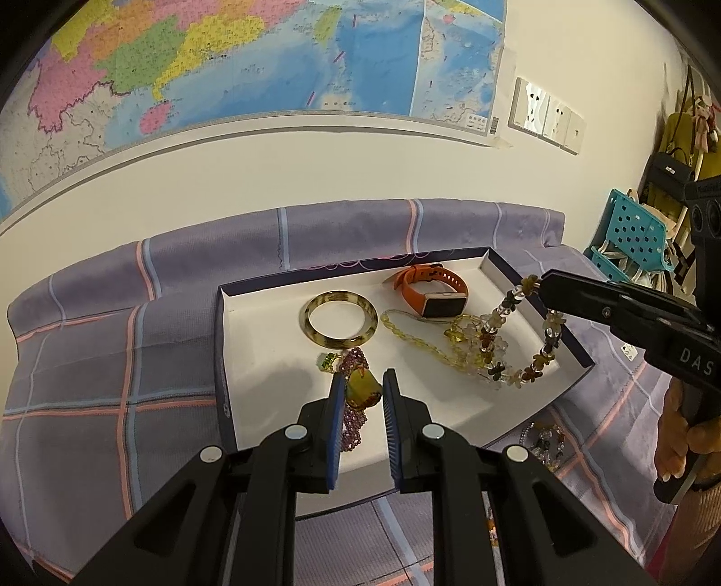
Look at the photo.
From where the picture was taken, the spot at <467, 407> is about 18.9 cm away.
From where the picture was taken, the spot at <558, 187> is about 43.2 cm away.
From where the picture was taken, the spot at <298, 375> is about 19.6 cm away.
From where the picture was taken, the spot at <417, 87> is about 23.8 cm away.
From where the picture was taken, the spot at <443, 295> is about 23.8 cm away.
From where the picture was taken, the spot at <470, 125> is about 29.3 cm away.
